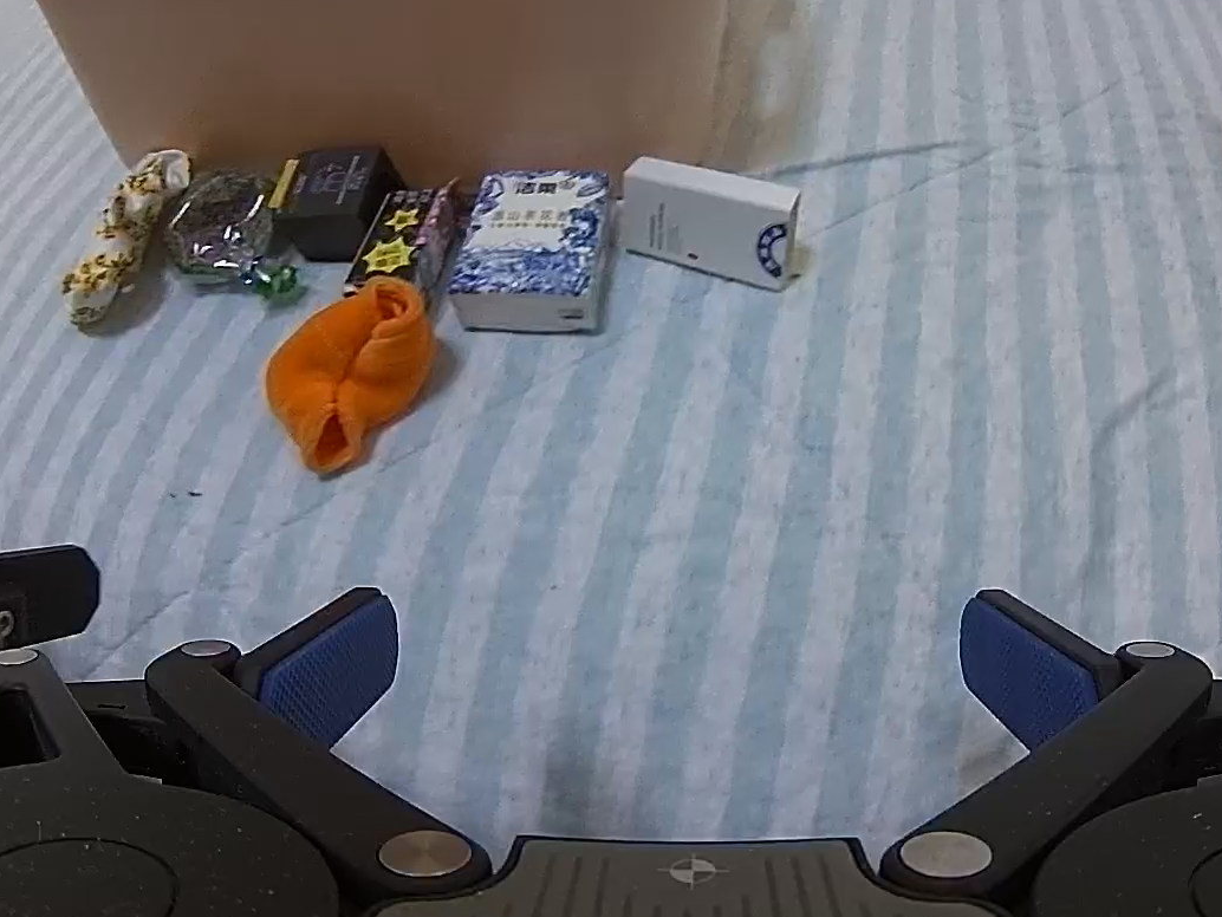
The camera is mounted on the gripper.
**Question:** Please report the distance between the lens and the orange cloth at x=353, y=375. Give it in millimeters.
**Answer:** 253 millimeters.

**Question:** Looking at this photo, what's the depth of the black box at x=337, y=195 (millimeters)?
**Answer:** 289 millimeters.

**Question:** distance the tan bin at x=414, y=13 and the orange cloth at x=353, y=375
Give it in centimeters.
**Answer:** 11.6 centimeters.

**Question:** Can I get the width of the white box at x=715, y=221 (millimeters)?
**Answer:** 35 millimeters.

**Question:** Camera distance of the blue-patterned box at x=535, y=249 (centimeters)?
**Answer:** 27.9 centimeters.

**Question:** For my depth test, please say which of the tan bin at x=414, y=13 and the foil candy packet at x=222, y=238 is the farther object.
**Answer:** The foil candy packet.

